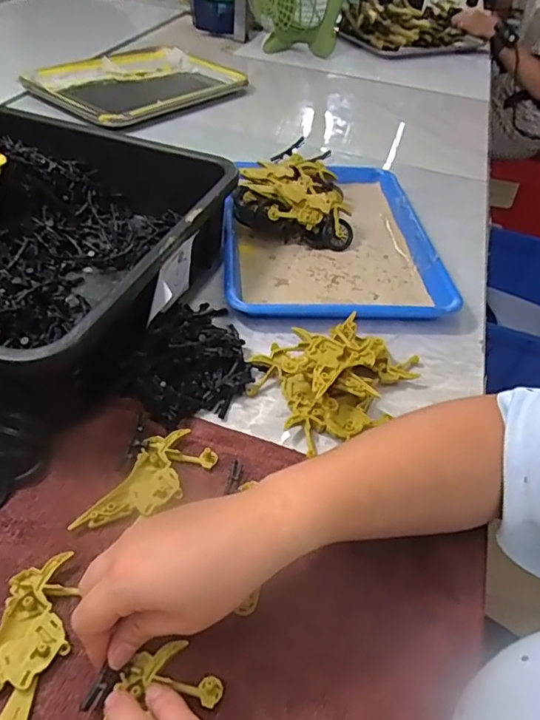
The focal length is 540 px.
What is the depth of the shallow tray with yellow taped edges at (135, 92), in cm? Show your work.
Edge pixels: (20, 76), (248, 82)
True span: about 42.3 cm
Apparent span = sqrt((248 - 20)^2 + (82 - 76)^2) = 228 px
Distance = focal length * true span / apparent span = 540 * 42.3 / 228 = 100.2 cm
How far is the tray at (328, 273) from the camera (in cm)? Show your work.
Edge pixels: (223, 289), (458, 289)
True span: about 29.0 cm
Apparent span = 458 - 223 = 235 px
Distance = focal length * true span / apparent span = 540 * 29.0 / 235 = 66.6 cm
